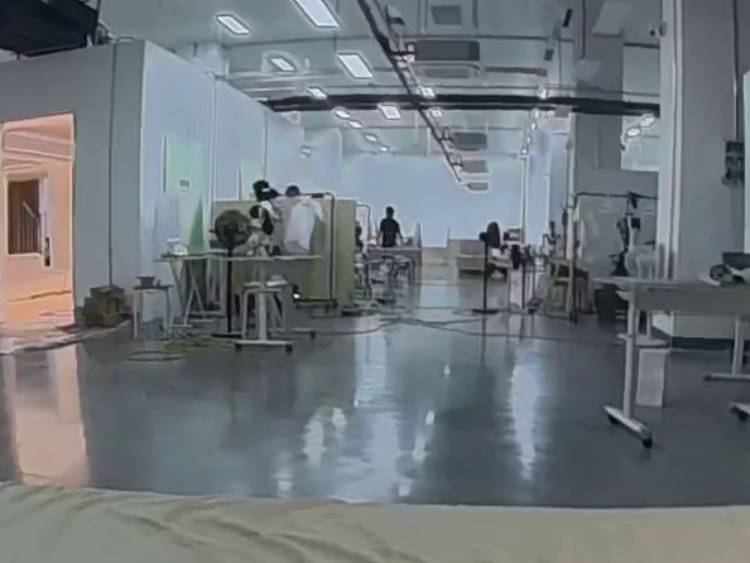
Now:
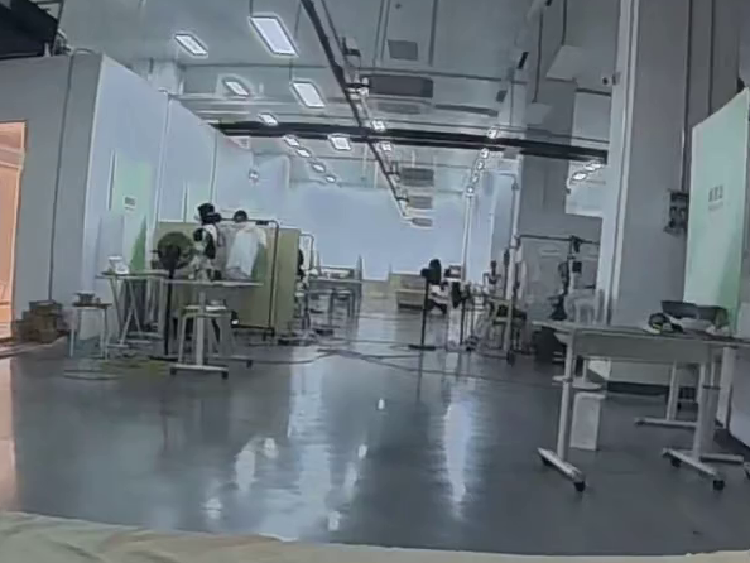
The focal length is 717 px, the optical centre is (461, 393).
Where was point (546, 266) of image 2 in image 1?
[605, 224]
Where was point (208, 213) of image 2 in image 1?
[263, 190]
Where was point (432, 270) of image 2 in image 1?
[491, 234]
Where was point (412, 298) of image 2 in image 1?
[472, 263]
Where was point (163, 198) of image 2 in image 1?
[217, 178]
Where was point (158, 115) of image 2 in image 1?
[206, 96]
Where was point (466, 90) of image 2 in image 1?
[513, 51]
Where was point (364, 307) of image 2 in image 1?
[425, 274]
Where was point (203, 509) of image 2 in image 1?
[275, 479]
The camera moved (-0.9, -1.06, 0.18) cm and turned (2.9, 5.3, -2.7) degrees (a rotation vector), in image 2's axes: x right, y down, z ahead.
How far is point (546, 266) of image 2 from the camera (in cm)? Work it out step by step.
Match in image 1: (605, 224)
Lens distortion: small
Without the rotation = (605, 224) rotated by (-2.9, -5.3, 2.7) degrees = (543, 269)
Disparity in x = 543 - 546 = -3 px, too small to triangulate
Estimated depth ≈ 714.1 cm
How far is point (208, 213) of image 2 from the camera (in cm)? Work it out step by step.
Match in image 1: (263, 190)
Lens distortion: too large to triangulate
Estimated depth ≈ 671.5 cm
